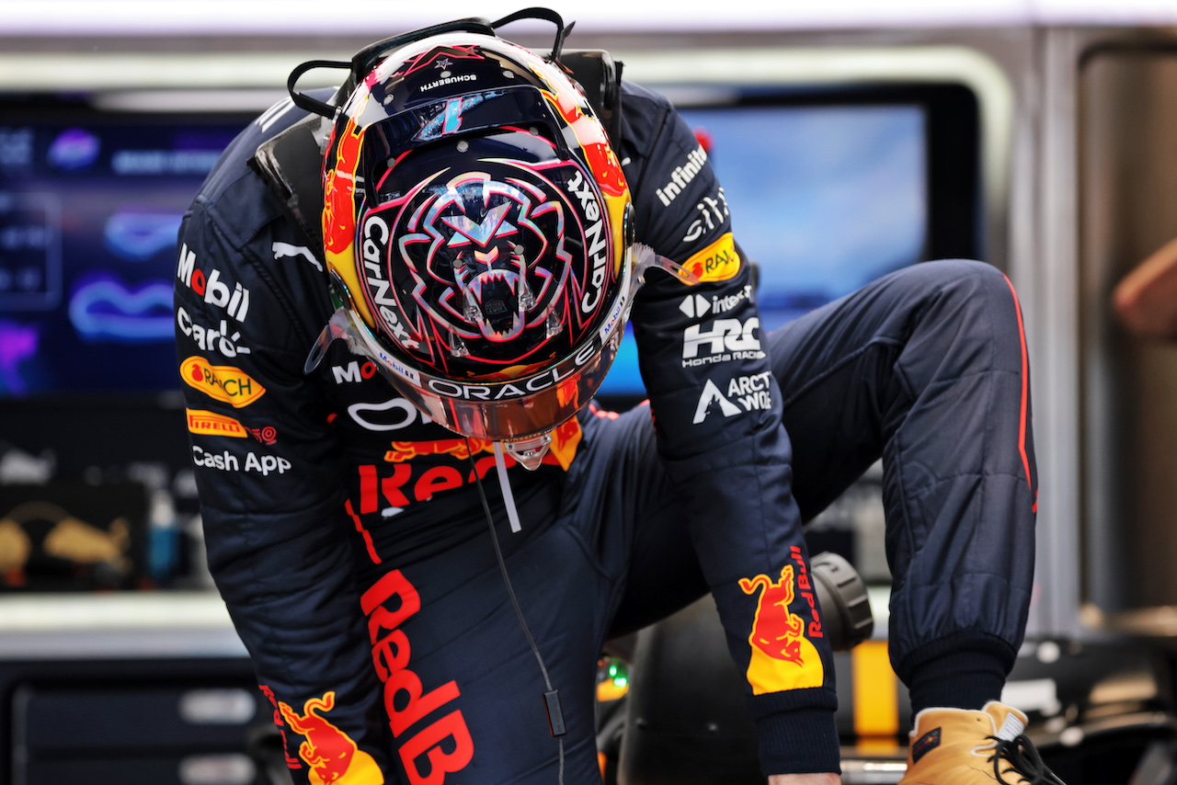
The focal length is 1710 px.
(1) camera to the mobil logo @ (212,286) distance pls
(in m) A rough figure will do. Reply in plain English.
Solution: Estimated at 1.5 metres.
(2) How far apart are the mobil logo @ (212,286) and the racing helmet @ (478,233) in real space, point to point, in m? A rough figure will do. Reply in plain English.
Solution: I'd say 0.3 metres.
(3) At what distance from the camera does the racing helmet appear, in m? A rough figure will do. Reply in plain English.
Solution: About 1.3 metres.
(4) i need the depth for the point at (371,212)
(in m) A rough figure will do. Reply in plain English.
Solution: 1.4 metres.
